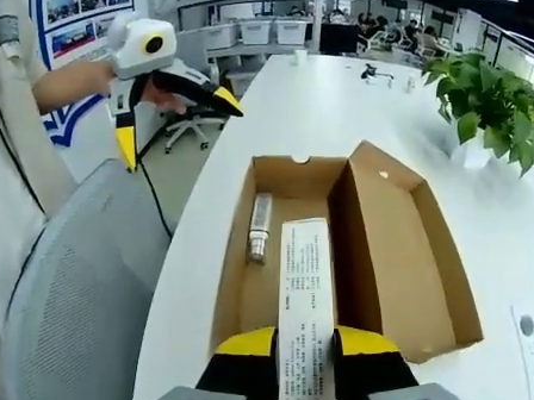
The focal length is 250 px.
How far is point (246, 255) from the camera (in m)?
0.34
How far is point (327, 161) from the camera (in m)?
0.38
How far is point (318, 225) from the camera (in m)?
0.15
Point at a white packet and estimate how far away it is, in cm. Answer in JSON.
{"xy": [306, 320], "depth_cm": 11.6}
